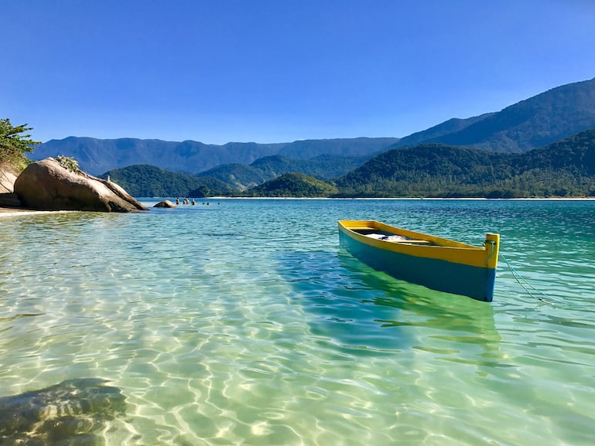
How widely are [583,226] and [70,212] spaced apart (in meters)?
49.1

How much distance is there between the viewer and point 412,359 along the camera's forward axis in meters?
6.07

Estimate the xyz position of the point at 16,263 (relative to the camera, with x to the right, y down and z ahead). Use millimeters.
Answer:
(-10016, 1467, 13630)

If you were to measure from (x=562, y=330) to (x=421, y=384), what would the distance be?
4.08m

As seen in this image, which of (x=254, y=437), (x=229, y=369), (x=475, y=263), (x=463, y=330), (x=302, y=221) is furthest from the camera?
(x=302, y=221)

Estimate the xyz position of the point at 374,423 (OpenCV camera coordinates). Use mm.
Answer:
(880, 2281, 4352)

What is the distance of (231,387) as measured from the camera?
5.20 m

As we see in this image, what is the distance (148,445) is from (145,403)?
919 mm

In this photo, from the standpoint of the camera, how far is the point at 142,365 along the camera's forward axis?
5868mm

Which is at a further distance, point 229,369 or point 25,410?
point 229,369

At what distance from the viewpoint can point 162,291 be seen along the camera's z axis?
10277 mm

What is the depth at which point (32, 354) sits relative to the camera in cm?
615

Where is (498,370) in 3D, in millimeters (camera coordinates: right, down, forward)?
(3000, 2205, 5705)

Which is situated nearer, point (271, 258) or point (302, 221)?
point (271, 258)

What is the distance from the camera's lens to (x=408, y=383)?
5290 millimetres

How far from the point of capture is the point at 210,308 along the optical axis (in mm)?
8919

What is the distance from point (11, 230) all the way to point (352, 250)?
21426 millimetres

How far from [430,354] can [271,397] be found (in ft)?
9.34

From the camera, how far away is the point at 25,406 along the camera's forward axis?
4.53m

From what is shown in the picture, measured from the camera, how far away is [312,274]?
13156 millimetres

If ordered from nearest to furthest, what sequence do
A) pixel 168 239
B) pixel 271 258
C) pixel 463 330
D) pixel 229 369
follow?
1. pixel 229 369
2. pixel 463 330
3. pixel 271 258
4. pixel 168 239

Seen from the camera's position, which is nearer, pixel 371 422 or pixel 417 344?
pixel 371 422

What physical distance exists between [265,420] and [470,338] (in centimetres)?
439
